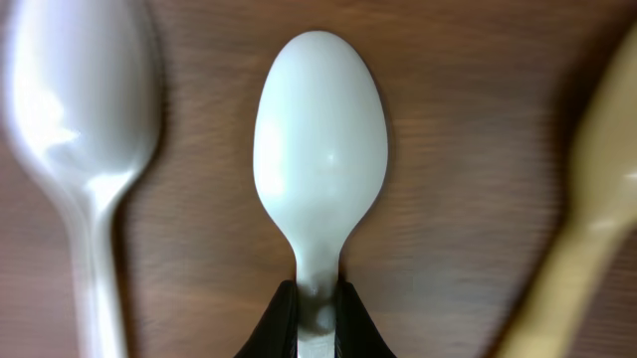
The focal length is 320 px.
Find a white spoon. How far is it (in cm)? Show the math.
Pixel: (318, 149)
Edge pixels: (258, 194), (377, 194)
Span in pixels = 377 − 258 = 119 px
Real span ≈ 3.1 cm
Distance from the camera = focal length × real span / span in pixels = 320 × 3.1 / 119 = 8.3 cm
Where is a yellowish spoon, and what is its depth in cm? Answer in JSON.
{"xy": [588, 199], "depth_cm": 8.5}
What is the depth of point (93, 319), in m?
0.10
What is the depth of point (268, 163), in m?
0.08
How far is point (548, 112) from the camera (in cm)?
8.1
